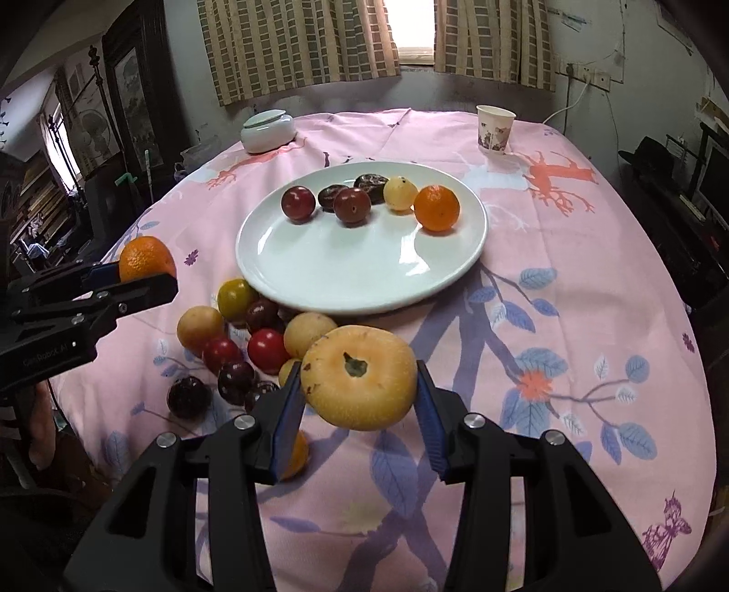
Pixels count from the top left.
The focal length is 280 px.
### does the camera sit more than 3 inches from point (383, 512)
Yes.

### What is the Euclidean distance between point (166, 254) and point (564, 367)? No need to be exact.
11 inches.

### is point (564, 367) behind point (361, 132) depth-wise
No.

### Estimate the true distance between point (507, 239) and point (305, 259). No need to be exact.
8 inches.

### Order point (305, 259) and point (166, 254) by distance to the camera: which is closest?
Point (166, 254).

### In this picture, how far from the camera is point (507, 239)? No need to be exact.
10 inches.

